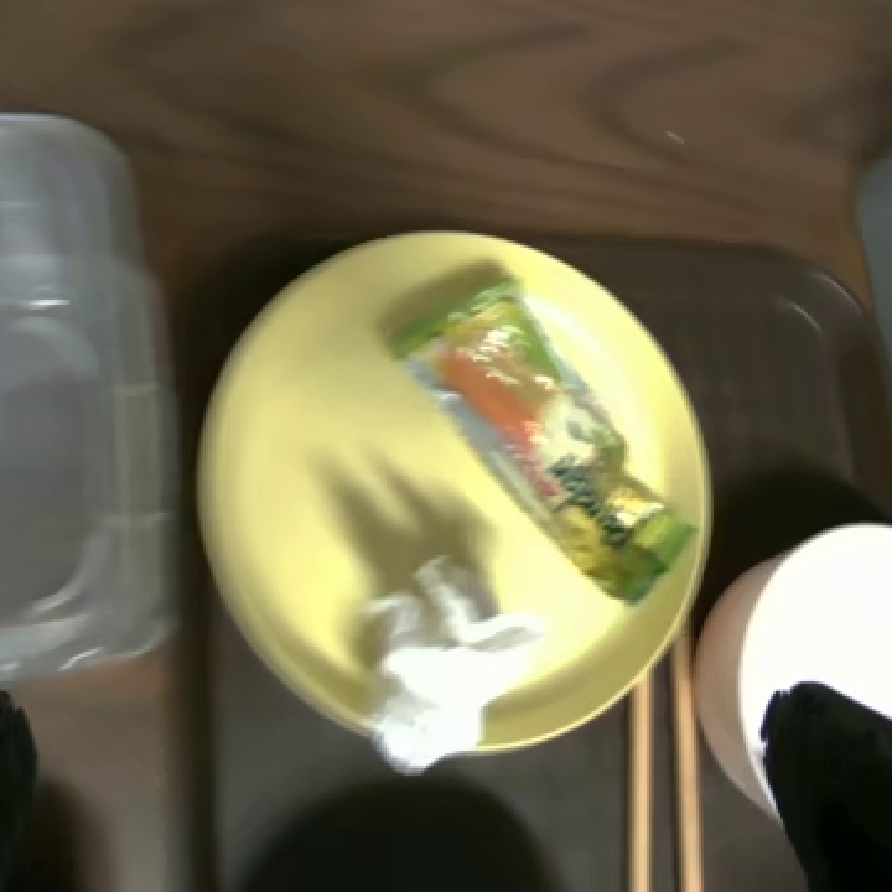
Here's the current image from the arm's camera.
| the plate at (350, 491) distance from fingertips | 19.8 cm |
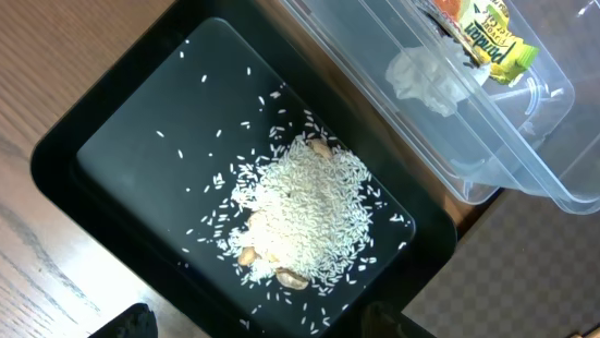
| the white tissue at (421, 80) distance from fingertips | 21.9 cm |
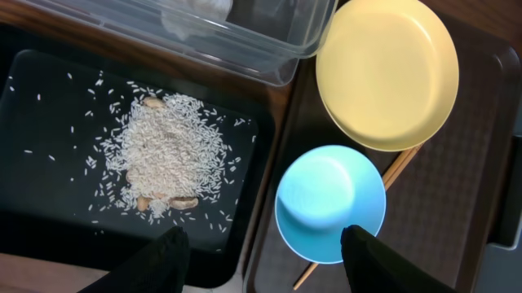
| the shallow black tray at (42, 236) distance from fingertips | 27.3 cm |
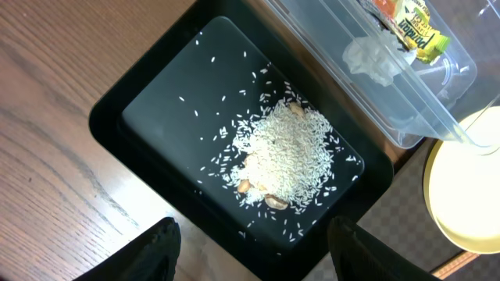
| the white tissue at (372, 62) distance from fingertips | 21.4 cm |
